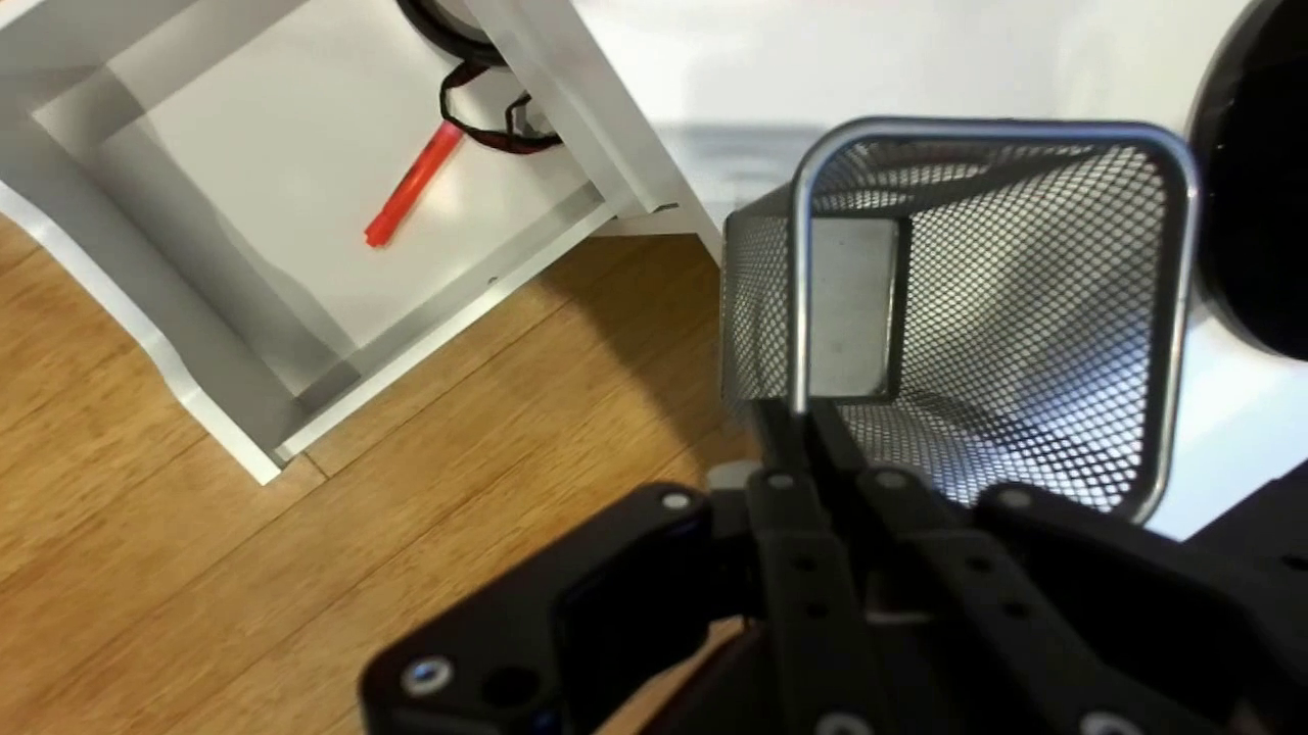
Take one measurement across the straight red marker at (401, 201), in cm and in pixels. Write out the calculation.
Real span ≈ 12.2 cm
Edges: (370, 245), (455, 126)
Span in the image = √((455 - 370)² + (245 - 126)²) = 146 px
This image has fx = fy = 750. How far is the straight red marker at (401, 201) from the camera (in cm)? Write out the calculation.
Distance from the camera = focal length · real span / span in the image = 750 · 12.2 / 146 = 62.7 cm
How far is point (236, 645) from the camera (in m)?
0.998
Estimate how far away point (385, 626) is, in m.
1.044
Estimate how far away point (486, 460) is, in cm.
104.0
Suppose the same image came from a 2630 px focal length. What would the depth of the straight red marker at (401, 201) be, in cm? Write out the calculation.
Distance from the camera = focal length · real span / span in the image = 2630 · 12.2 / 146 = 219.8 cm
